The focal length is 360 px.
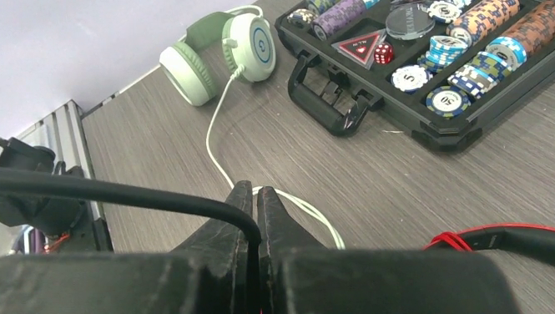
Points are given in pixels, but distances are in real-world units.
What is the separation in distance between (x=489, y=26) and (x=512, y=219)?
21.2cm

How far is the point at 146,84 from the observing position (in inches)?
26.40

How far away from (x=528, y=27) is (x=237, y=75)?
0.336 metres

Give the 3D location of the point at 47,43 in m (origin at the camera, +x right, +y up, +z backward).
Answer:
(-0.425, 0.211, -0.640)

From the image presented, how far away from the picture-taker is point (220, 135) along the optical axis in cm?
52.6

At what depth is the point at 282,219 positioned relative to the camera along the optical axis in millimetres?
104

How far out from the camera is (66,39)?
65.4 cm

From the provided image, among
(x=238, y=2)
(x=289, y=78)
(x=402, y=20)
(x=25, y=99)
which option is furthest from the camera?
(x=238, y=2)

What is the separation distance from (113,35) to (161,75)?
137 millimetres

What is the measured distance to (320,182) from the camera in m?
0.429

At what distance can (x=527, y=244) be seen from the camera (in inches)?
11.96

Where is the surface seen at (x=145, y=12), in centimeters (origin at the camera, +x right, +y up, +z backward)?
(-26.1, 28.7, -69.6)

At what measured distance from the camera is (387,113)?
424 millimetres

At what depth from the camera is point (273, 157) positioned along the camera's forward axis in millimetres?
474

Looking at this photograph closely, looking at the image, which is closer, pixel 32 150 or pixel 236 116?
pixel 32 150

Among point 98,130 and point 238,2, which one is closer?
point 98,130

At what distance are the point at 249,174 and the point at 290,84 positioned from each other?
5.57 inches
